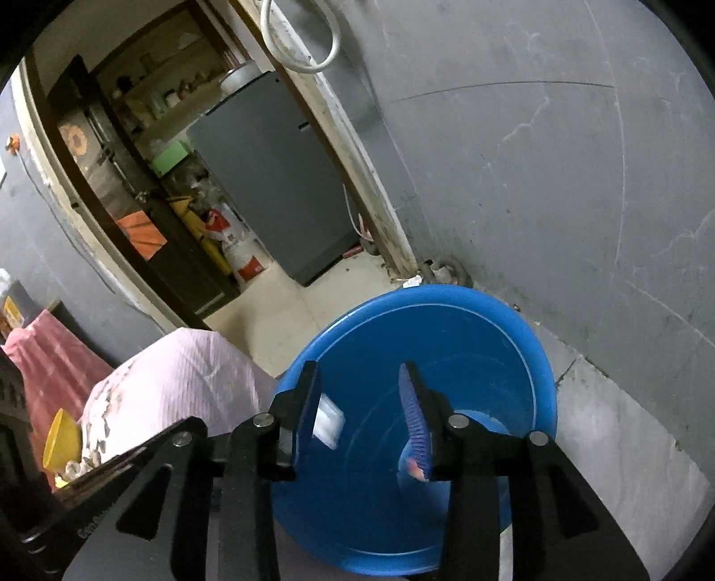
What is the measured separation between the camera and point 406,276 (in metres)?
0.943

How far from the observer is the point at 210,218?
137.8cm

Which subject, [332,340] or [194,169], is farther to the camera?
[194,169]

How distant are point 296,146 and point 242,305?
2.886ft

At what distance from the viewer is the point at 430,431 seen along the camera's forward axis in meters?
0.072

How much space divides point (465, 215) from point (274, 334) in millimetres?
850

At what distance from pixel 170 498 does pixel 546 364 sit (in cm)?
21.0

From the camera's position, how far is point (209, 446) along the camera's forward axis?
6.9 cm

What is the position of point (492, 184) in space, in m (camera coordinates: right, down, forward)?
(0.273, -0.225, 0.463)

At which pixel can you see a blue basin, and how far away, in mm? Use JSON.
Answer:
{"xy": [469, 322], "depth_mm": 247}

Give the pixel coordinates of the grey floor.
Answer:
(626, 427)

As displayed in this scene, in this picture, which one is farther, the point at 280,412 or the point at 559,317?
the point at 559,317

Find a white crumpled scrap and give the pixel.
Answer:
(327, 423)

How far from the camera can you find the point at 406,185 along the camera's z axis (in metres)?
0.747

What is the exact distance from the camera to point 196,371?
0.266m

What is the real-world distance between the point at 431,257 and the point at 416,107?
530 mm

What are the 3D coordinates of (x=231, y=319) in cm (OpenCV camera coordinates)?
(-65.2, 11.6, 136.2)

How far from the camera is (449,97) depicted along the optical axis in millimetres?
388

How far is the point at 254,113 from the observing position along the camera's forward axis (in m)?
0.791

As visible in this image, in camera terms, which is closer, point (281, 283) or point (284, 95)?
point (284, 95)
